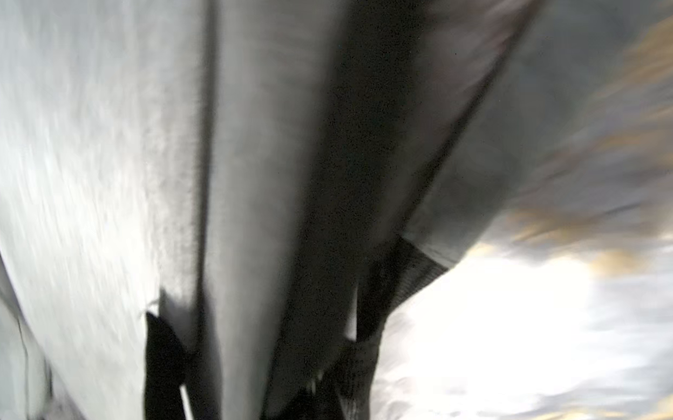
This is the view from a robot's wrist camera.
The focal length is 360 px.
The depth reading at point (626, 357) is 10.4cm.
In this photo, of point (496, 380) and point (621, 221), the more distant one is point (496, 380).
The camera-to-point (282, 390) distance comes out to 8.8cm.
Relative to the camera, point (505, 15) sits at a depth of 8.7cm.
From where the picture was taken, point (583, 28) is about 8.1cm away.
